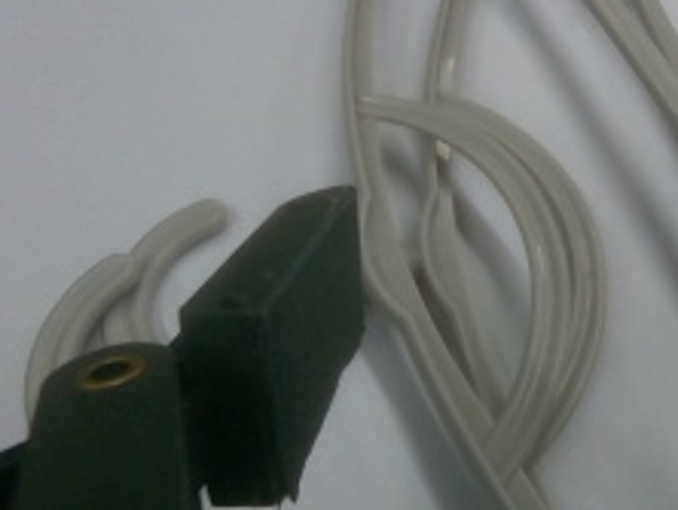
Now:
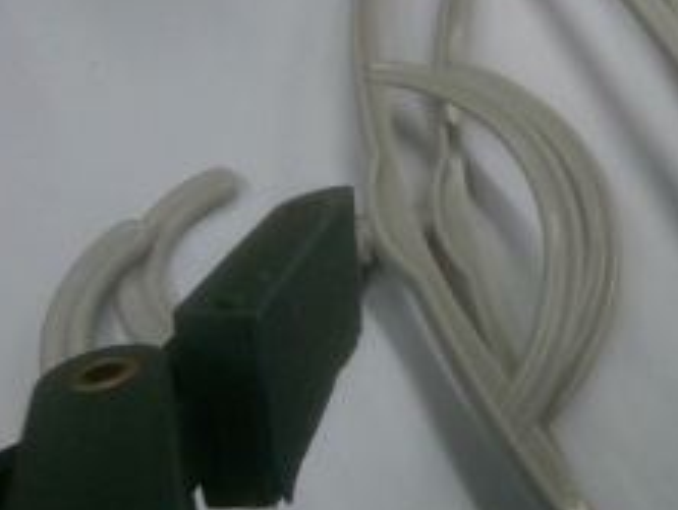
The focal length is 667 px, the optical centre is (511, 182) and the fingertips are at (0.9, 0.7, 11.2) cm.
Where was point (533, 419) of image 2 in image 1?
[517, 463]
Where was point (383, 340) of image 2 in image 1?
[371, 379]
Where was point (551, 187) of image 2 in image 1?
[536, 221]
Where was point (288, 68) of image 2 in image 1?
[280, 98]
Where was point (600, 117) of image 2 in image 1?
[587, 153]
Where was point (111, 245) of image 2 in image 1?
[99, 279]
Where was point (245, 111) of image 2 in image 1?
[236, 141]
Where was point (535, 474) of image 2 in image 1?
out of view
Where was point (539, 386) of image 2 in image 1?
[524, 428]
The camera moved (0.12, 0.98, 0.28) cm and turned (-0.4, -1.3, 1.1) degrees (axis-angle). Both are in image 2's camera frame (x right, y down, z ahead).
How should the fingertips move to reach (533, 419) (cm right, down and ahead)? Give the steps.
In image 1: (517, 463)
Lens distortion: small
Corrected for the turn = (517, 463) rotated by (0.4, 1.3, -1.1) degrees = (537, 457)
Parallax in y = 457 - 419 = 38 px
Pixels from centre = 457 - 182 = 275 px
Depth = (focal length · move down - pixels from centre · move ahead) / parallax = (667 · 0.98 - 275 · 0.28) / 38 = (653.66 - 77) / 38 = 576.66 / 38 = 15.2 cm
Right of the camera = (x - centre x) · depth / focal length = (533 - 511) · 15.2 / 667 = 0.5 cm
Down from the camera = (y - centre y) · depth / focal length = (419 - 182) · 15.2 / 667 = 5.4 cm
Offset = (right, down, depth) - fingertips = (0.5, 5.4, 15.2) - (0.9, 0.7, 11.2) = (-0.4, 4.7, 4.0) cm
Is that point where the fingertips would close? no
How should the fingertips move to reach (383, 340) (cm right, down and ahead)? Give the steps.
In image 1: (371, 379)
Lens distortion: small
Corrected for the turn = (371, 379) rotated by (0.4, 1.3, -1.1) degrees = (391, 376)
Parallax in y = 376 - 340 = 36 px
Pixels from centre = 376 - 182 = 194 px
Depth = (focal length · move down - pixels from centre · move ahead) / parallax = (667 · 0.98 - 194 · 0.28) / 36 = (653.66 - 54.32) / 36 = 599.34 / 36 = 16.6 cm
Right of the camera = (x - centre x) · depth / focal length = (383 - 511) · 16.6 / 667 = -3.2 cm
Down from the camera = (y - centre y) · depth / focal length = (340 - 182) · 16.6 / 667 = 3.9 cm
Offset = (right, down, depth) - fingertips = (-3.2, 3.9, 16.6) - (0.9, 0.7, 11.2) = (-4.1, 3.2, 5.4) cm
Is that point where the fingertips would close? no
